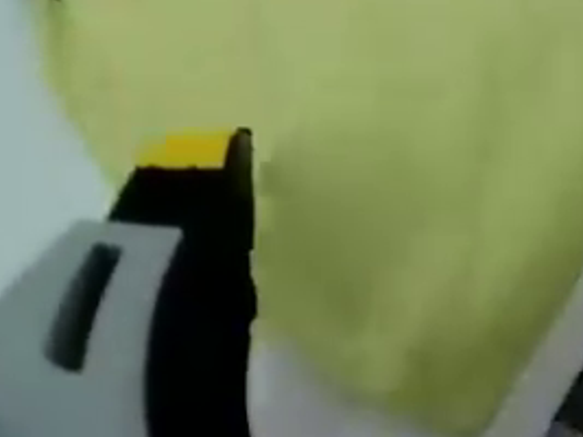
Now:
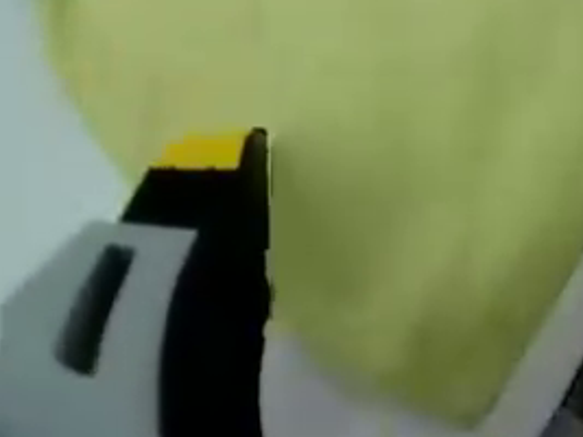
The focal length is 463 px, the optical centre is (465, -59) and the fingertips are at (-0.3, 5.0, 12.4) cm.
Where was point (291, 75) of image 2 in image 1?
[289, 93]
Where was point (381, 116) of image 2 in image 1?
[379, 134]
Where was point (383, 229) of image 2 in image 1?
[381, 241]
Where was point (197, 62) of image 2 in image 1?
[195, 82]
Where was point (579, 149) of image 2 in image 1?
[577, 167]
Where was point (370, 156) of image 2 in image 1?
[368, 171]
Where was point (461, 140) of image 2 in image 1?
[461, 157]
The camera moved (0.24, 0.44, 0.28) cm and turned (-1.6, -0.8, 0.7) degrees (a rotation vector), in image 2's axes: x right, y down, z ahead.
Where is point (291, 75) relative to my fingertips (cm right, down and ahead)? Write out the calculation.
Same point in image 1: (289, 93)
Lens distortion: too large to triangulate
Depth by eye ~ 14.7 cm
Right of the camera ~ -6.0 cm
Down from the camera ~ 4.6 cm
Offset = (right, down, depth) - fingertips = (-6.0, 4.6, 14.7) - (-0.3, 5.0, 12.4) = (-5.7, -0.4, 2.3) cm
Between the fingers? no
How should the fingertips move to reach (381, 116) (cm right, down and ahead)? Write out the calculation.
Same point in image 1: (379, 134)
Lens distortion: too large to triangulate
Depth by eye ~ 14.3 cm
Right of the camera ~ -2.8 cm
Down from the camera ~ 5.8 cm
Offset = (right, down, depth) - fingertips = (-2.8, 5.8, 14.3) - (-0.3, 5.0, 12.4) = (-2.5, 0.8, 1.9) cm
Between the fingers? no
